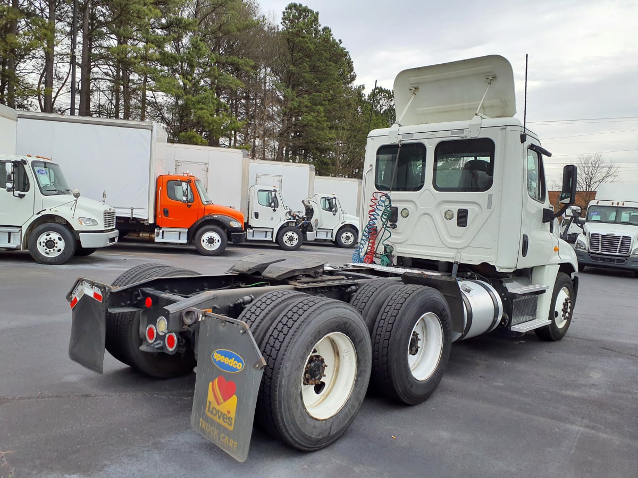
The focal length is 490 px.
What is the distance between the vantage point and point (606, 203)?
55.1ft

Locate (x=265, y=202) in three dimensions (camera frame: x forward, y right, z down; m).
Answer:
(18.06, -2.01, -1.35)

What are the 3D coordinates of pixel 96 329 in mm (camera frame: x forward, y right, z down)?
(3525, -1616, 654)

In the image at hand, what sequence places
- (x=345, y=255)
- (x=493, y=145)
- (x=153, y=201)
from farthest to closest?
(x=345, y=255) → (x=153, y=201) → (x=493, y=145)

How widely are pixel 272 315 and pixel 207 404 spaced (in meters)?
0.64

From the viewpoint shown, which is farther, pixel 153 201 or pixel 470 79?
pixel 153 201

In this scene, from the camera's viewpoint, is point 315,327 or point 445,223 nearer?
point 315,327

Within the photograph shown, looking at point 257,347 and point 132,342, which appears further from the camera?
point 132,342

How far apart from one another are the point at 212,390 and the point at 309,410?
664mm

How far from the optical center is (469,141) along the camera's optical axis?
534 cm

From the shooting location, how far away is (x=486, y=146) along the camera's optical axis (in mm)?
5234

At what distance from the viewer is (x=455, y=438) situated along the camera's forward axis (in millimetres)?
3406

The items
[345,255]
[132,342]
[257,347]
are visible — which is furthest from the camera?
[345,255]

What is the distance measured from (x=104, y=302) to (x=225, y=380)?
126 centimetres

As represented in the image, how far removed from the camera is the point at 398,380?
12.1 feet

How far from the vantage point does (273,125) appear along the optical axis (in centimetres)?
3150

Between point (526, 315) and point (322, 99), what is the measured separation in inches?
1118

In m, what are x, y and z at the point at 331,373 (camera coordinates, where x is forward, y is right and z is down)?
(3.34, 0.09, 0.93)

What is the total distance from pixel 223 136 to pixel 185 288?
80.7 feet

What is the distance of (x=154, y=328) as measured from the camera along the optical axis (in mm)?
3449

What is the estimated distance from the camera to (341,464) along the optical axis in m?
2.96

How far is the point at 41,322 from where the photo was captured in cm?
594

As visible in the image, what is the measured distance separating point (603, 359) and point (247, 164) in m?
14.7
